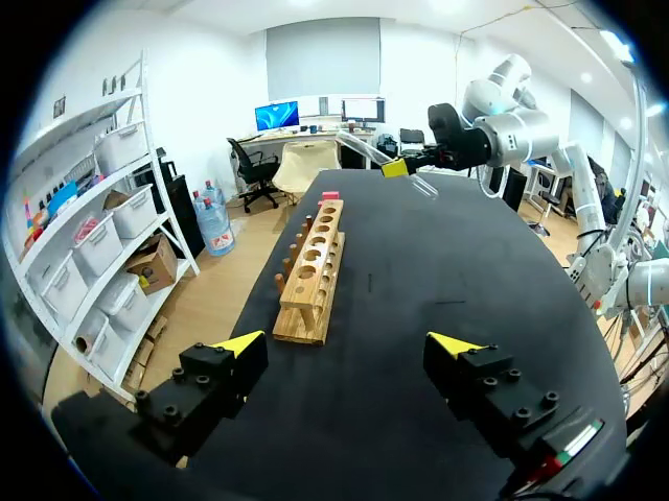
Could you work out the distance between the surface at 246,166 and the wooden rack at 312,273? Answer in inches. 81.8 inches.
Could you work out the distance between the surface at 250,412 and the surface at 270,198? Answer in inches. 93.3 inches.
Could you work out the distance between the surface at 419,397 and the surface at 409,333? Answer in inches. 3.6 inches.
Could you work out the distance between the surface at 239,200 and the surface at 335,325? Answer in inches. 107.0 inches.
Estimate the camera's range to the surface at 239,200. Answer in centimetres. 252.4 centimetres.
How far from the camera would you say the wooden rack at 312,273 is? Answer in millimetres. 255 millimetres.
